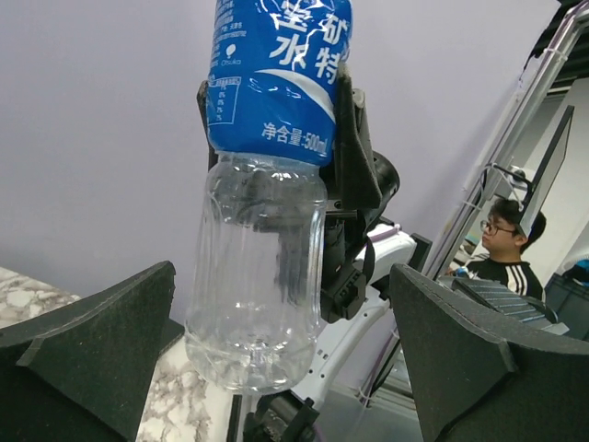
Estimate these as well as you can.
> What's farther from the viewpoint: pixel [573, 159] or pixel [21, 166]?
pixel [573, 159]
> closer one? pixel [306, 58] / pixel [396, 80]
pixel [306, 58]
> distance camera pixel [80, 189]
roughly 72.7 cm
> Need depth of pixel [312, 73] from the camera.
roughly 13.0 cm
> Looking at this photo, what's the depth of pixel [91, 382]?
roughly 9.0 cm
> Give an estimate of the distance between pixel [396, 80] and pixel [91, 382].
roughly 72.6 cm
